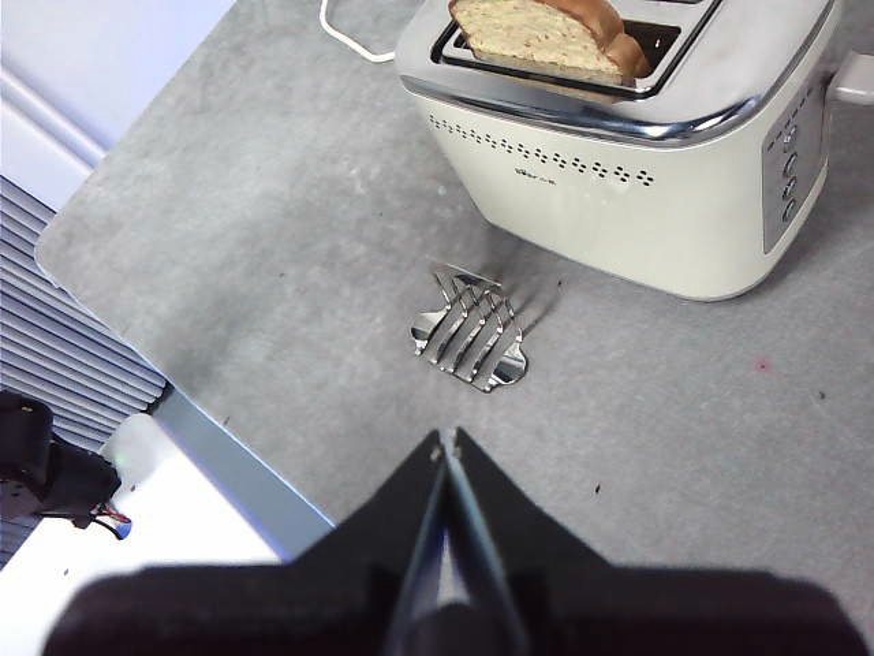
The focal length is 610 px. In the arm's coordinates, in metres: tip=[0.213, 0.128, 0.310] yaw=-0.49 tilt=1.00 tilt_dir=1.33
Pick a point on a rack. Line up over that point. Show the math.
Rack: pixel (470, 331)
Where the gripper would land: (630, 647)
Offset right in the image ≈ -0.092 m
Offset up in the image ≈ 0.233 m
Image right, in the arm's axes = (cos(yaw), sin(yaw)) = (cos(-0.49), sin(-0.49)) = (0.882, -0.471)
Image up, in the arm's axes = (-sin(yaw), cos(yaw)) = (0.471, 0.882)
Move = offset right × image right + offset up × image up = -0.092 × (0.882, -0.471) + 0.233 × (0.471, 0.882) = (0.029, 0.249) m
Target = tip + move = (0.213, 0.128) + (0.029, 0.249) = (0.242, 0.377) m
Length of the move = √(0.029² + 0.249²) = 0.251 m
Lined up before moving (within 0.02 m)? 0.251 ≥ 0.02, so no
